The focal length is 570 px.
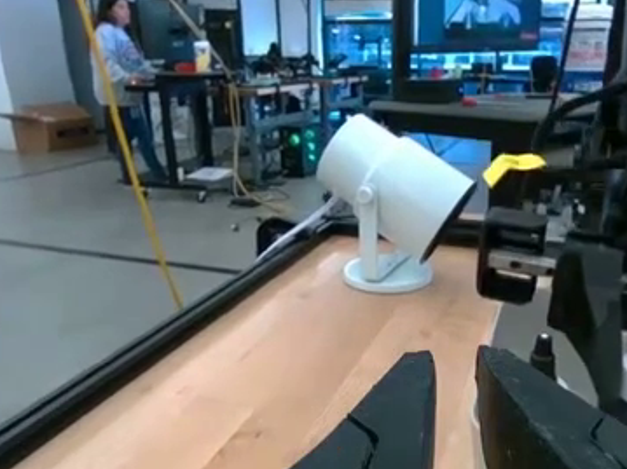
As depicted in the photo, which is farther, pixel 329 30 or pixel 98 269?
pixel 329 30

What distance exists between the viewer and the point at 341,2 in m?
4.83

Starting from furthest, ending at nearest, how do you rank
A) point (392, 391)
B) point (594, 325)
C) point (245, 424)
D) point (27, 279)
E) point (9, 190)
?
point (9, 190), point (27, 279), point (245, 424), point (594, 325), point (392, 391)

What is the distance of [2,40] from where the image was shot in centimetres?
531.5

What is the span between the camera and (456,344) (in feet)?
1.65

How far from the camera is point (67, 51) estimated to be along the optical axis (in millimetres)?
5748

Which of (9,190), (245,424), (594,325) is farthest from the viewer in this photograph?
(9,190)

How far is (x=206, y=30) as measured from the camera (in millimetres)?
3982

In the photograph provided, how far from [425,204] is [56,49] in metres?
5.90

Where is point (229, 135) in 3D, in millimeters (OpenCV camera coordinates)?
(-612, -749, 4462)

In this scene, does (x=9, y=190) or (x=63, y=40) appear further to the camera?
(x=63, y=40)

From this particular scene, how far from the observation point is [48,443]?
0.40 meters

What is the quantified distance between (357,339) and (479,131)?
769mm

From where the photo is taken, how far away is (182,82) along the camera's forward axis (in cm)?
383.4

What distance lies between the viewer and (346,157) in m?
0.60

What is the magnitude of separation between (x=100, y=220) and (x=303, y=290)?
3473mm

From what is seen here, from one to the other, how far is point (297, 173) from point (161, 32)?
4.444 ft

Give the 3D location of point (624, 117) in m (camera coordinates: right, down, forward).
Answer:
(0.178, -0.068, 0.304)

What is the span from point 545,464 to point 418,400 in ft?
0.07

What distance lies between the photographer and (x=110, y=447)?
393 millimetres

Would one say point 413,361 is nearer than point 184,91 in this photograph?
Yes

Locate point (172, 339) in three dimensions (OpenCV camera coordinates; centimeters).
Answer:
(-12.4, 9.4, 52.4)

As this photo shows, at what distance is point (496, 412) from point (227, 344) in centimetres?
45.6
